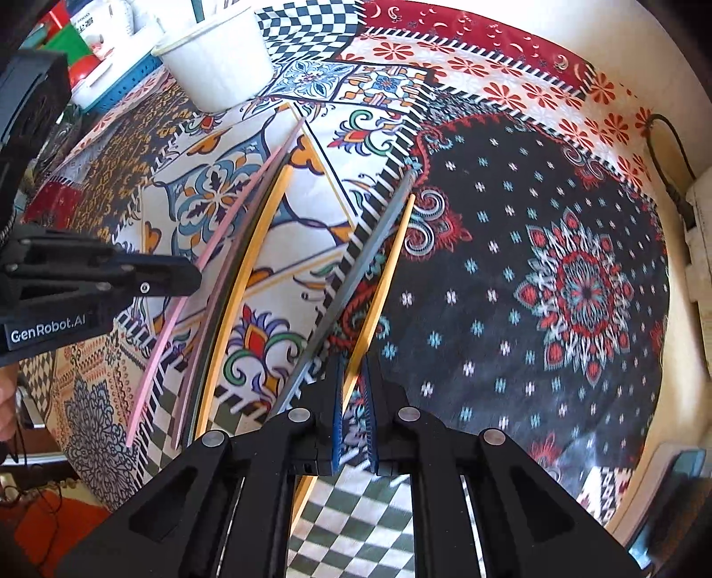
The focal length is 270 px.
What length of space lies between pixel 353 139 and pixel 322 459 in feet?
0.57

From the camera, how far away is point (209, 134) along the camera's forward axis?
178mm

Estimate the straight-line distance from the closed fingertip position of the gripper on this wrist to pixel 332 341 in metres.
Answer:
0.02

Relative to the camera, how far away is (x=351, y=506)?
11.0 centimetres

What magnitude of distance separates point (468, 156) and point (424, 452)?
0.17 m

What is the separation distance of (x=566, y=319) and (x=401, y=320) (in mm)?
98

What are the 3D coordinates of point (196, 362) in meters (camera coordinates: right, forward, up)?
(-0.085, 0.135, -0.039)

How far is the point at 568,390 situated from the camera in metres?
0.11

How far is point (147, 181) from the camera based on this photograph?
7.04 inches

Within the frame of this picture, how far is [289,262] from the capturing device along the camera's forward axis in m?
0.14

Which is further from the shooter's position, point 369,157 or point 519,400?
point 369,157

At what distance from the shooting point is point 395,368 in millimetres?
125

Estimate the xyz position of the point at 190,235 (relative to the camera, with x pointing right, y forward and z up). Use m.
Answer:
(-0.104, 0.157, 0.038)

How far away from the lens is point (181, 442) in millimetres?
125

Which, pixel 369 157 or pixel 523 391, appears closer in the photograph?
pixel 523 391

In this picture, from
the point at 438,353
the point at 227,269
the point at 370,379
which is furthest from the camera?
the point at 227,269

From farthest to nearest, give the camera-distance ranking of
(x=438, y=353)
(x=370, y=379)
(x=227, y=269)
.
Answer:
(x=227, y=269)
(x=438, y=353)
(x=370, y=379)

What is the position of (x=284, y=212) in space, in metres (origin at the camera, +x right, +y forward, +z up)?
(-0.036, 0.151, 0.047)

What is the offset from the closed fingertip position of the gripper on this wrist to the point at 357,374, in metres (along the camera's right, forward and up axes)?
(0.003, -0.006, -0.001)

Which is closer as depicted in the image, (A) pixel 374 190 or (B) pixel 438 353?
(B) pixel 438 353

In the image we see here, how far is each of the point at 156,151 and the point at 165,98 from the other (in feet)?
0.39

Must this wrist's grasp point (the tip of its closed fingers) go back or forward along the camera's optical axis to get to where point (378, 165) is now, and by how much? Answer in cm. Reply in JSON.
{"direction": "forward", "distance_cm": 2.3}

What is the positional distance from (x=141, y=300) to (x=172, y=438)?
0.312 feet

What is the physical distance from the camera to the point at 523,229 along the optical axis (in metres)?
0.13

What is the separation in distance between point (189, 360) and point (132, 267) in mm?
64

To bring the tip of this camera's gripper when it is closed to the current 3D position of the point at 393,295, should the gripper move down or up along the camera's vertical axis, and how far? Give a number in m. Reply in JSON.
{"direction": "up", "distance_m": 0.036}

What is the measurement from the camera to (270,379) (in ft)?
0.43
